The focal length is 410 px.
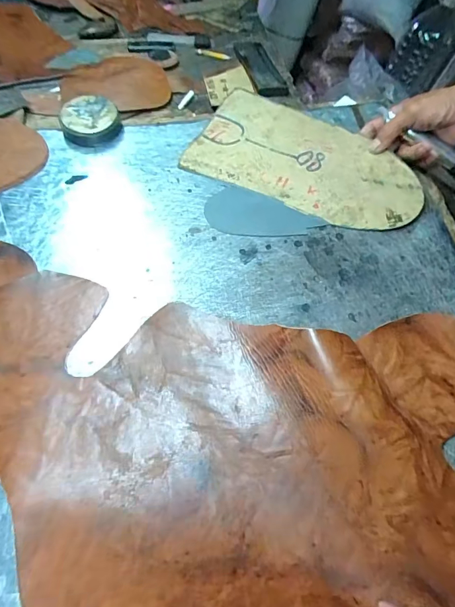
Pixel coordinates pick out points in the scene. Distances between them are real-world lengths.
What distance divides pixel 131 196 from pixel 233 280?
176 mm

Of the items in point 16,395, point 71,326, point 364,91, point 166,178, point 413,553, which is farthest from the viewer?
point 364,91

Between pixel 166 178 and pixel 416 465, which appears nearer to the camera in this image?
pixel 416 465

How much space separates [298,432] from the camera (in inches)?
13.82

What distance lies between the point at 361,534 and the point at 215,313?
0.23 meters

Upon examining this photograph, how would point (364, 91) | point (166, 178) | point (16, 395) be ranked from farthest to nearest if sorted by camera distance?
point (364, 91), point (166, 178), point (16, 395)

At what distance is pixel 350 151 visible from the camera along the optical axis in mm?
533

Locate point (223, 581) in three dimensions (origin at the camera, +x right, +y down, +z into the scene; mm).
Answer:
(-3, 198, 288)

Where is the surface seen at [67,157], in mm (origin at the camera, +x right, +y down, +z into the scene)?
(-208, -191, 528)

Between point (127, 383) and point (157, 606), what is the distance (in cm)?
17.2

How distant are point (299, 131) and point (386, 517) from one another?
463mm

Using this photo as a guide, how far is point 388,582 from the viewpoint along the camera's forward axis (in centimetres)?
30.1

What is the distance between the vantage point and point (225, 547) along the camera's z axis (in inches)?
12.16

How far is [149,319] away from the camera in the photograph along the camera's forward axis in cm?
40.9

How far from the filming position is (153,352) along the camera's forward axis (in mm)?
392

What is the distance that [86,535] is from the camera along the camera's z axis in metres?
0.29

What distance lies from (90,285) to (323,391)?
259 millimetres

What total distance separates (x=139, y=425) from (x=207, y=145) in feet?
1.23

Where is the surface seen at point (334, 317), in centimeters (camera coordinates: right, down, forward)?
(11.3, 1.4, 42.9)

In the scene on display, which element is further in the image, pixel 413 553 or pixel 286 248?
pixel 286 248

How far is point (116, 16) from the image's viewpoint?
0.78 m

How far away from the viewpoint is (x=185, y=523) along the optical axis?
31.7cm

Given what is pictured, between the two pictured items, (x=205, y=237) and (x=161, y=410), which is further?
(x=205, y=237)
